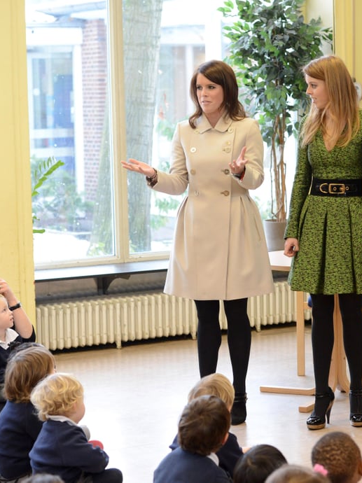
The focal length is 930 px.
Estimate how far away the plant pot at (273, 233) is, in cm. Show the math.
Edge pixels: (274, 219), (274, 251)
Real span ≈ 22.4 cm
Apparent span = 251 - 219 = 32 px
Distance from the camera = focal length * real span / apparent span = 930 * 22.4 / 32 = 651.0 cm
